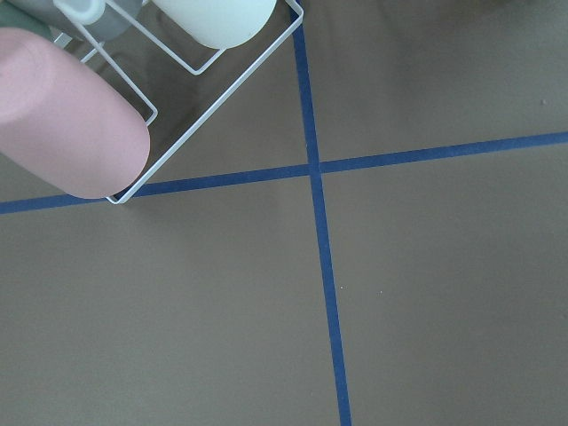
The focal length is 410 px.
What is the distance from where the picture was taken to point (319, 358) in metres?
0.366

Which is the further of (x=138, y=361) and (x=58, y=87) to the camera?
(x=138, y=361)

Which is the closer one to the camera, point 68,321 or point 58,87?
point 58,87

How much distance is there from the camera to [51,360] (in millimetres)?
363

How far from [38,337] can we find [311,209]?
0.265m

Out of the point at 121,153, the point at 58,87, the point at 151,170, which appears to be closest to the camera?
the point at 58,87

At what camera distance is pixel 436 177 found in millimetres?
361

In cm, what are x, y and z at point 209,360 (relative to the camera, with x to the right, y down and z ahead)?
(-6.6, 12.8, 36.4)

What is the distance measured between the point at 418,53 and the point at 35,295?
0.395m

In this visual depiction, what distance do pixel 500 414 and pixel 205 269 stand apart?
0.295 m

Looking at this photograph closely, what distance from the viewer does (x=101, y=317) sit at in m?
0.362

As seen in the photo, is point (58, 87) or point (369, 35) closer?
point (58, 87)

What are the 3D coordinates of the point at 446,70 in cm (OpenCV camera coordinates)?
(14.1, -12.6, 35.7)

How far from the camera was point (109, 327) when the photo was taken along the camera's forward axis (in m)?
0.362

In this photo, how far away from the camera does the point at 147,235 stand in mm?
360

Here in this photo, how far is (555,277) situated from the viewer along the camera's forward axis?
0.366 metres

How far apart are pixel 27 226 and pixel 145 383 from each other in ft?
0.565

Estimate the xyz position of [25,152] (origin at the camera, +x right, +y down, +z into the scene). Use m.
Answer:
(-0.138, -0.034, 0.219)

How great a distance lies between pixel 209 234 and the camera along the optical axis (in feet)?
1.182

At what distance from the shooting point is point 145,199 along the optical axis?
35.8cm

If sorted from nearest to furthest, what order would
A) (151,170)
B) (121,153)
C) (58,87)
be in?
1. (58,87)
2. (121,153)
3. (151,170)

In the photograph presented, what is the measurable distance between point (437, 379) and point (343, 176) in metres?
0.200

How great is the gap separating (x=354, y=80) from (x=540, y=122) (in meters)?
0.168
